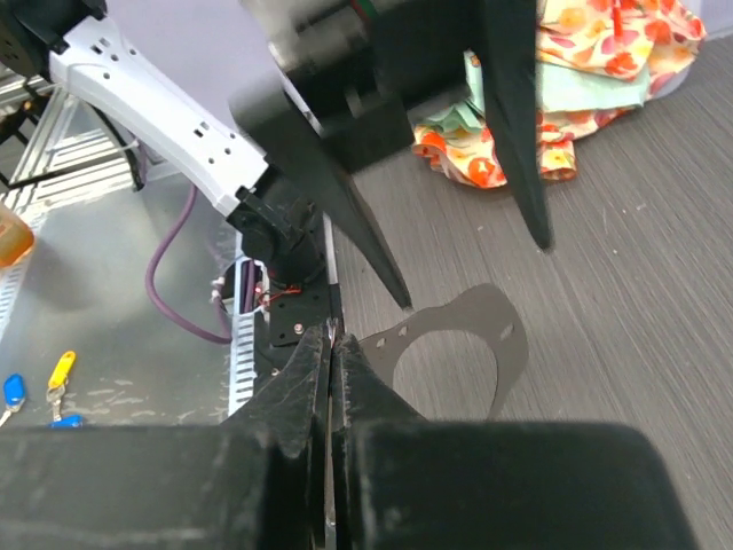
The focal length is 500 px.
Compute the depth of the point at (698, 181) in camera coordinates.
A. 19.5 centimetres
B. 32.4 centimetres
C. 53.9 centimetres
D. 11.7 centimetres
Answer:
C
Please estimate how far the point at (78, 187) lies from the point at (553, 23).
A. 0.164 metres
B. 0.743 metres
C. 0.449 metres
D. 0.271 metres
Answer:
B
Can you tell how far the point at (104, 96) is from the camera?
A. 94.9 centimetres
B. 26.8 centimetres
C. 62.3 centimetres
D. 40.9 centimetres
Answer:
D
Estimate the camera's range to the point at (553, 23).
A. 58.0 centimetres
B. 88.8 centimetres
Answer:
A
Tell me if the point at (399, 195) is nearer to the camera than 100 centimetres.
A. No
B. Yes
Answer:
B
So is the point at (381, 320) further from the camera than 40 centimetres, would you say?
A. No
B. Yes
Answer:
B
